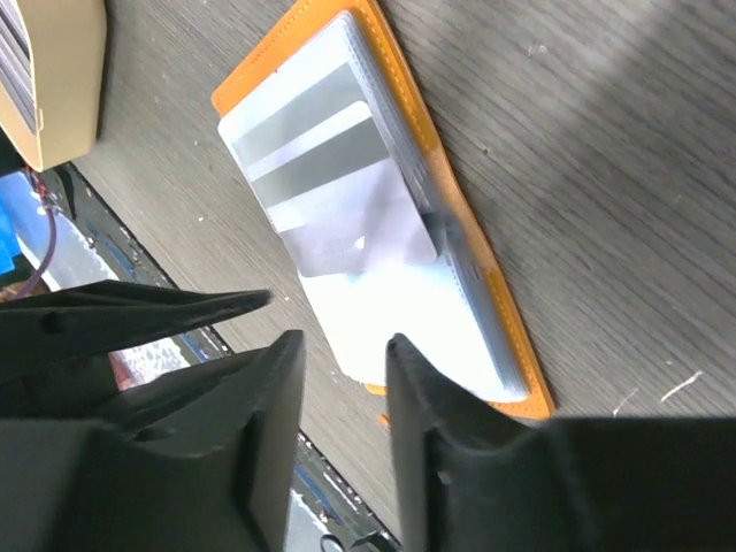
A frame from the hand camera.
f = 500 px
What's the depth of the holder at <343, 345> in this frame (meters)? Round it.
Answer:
Around 0.23 m
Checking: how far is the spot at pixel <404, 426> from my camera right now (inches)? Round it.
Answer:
Around 3 in
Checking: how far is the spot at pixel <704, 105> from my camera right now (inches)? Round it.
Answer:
Around 4 in
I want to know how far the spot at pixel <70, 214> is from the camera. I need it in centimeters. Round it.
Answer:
Around 50 cm
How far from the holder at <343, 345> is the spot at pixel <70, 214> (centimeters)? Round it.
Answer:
Around 41 cm
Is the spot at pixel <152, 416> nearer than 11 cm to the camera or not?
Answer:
No
